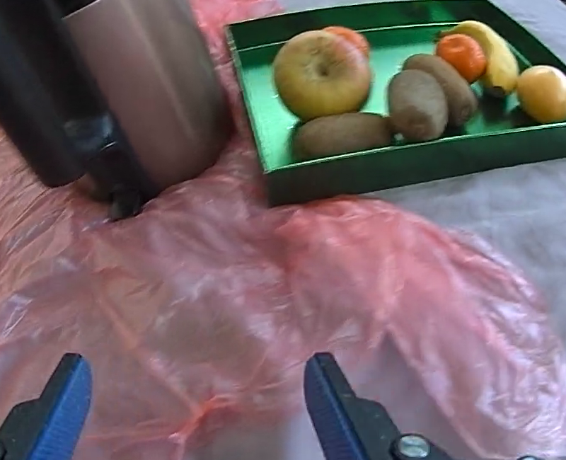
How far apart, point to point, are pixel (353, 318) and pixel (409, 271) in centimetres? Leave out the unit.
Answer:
3.8
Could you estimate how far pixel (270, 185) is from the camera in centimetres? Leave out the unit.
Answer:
26.1
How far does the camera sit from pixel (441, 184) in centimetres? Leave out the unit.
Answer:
26.7
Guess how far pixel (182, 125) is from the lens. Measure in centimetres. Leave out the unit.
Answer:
28.4
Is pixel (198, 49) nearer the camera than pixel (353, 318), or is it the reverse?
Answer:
pixel (353, 318)
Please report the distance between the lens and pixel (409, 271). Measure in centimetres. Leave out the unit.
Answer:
21.2
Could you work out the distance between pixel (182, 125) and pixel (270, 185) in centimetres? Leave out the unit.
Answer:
7.7
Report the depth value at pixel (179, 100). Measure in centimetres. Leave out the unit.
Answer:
27.1
